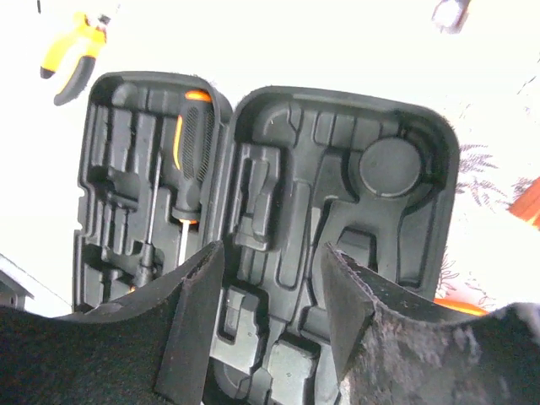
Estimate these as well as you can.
<question>Distance between end-effector fingertips and the orange-handled pliers at pixel (90, 33) (meters)?</question>
<answer>Something like 0.289 m.</answer>
<question>Distance between end-effector fingertips and the black case at pixel (314, 168) (meters)?</question>
<answer>Something like 0.094 m.</answer>
<question>Distance between end-effector fingertips and the orange-and-black screwdriver at pixel (191, 143) (meters)?</question>
<answer>Something like 0.123 m.</answer>
<question>Distance between end-effector fingertips and the thin screwdriver at pixel (148, 266) (meters)?</question>
<answer>Something like 0.173 m.</answer>
